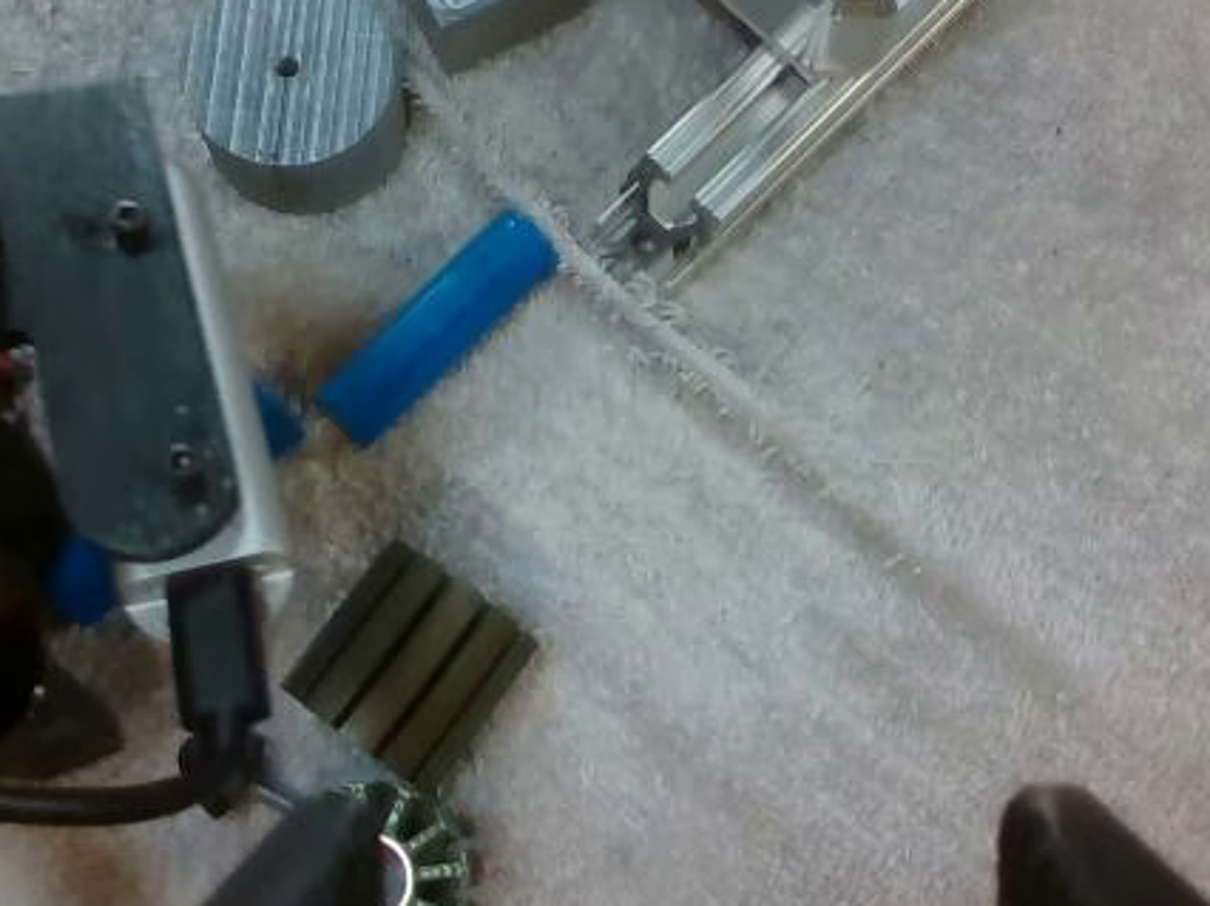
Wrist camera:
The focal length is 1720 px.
So how long's the blue cylinder at column 495, row 274? Give it in centimeters. Answer: approx. 6.5 centimetres
Check whether the width of the blue cylinder at column 495, row 274 is under 4 centimetres. Answer: yes
Estimate the real-world distance between the blue cylinder at column 495, row 274 and the grey disc at column 291, row 75. Give it in centimeters. Answer: approx. 6.6 centimetres
